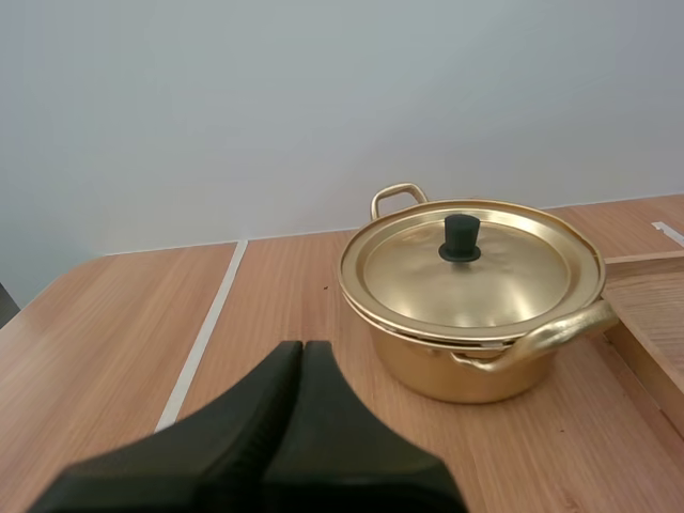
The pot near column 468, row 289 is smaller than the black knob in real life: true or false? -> false
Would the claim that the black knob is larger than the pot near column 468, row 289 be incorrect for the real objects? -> yes
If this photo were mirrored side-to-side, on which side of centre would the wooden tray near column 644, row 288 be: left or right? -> left
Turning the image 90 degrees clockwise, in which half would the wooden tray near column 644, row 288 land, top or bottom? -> bottom
